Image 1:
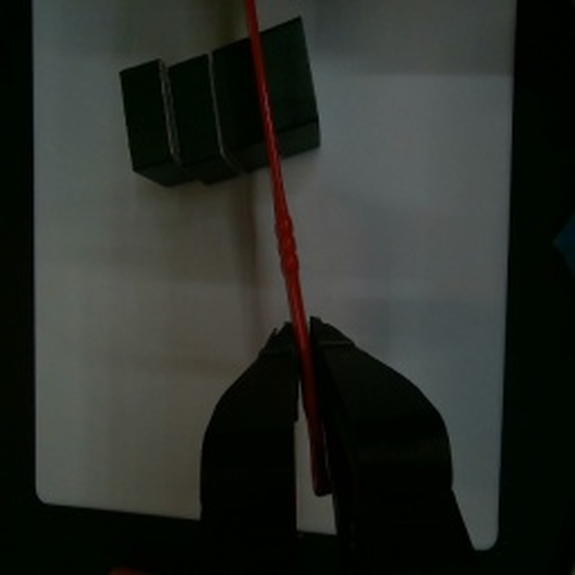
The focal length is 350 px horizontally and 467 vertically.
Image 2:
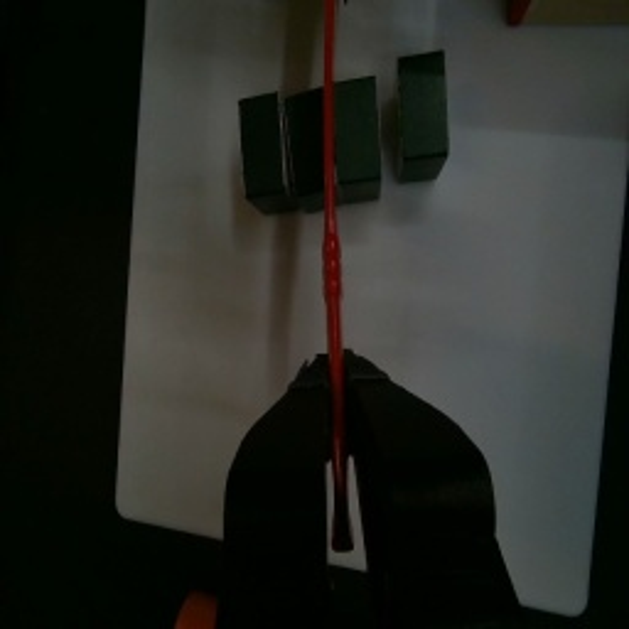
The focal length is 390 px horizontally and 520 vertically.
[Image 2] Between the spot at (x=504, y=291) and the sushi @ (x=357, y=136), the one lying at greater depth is the spot at (x=504, y=291).
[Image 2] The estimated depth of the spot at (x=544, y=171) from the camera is 8.0 inches.
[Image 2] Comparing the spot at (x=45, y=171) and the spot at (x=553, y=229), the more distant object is the spot at (x=45, y=171).
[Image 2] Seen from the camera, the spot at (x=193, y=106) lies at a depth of 8.9 inches.
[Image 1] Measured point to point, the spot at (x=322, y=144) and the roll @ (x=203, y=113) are 2.7 inches apart.
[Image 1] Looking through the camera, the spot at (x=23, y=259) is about 8.5 inches away.
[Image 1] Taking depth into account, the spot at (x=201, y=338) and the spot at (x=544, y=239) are 7.6 inches apart.
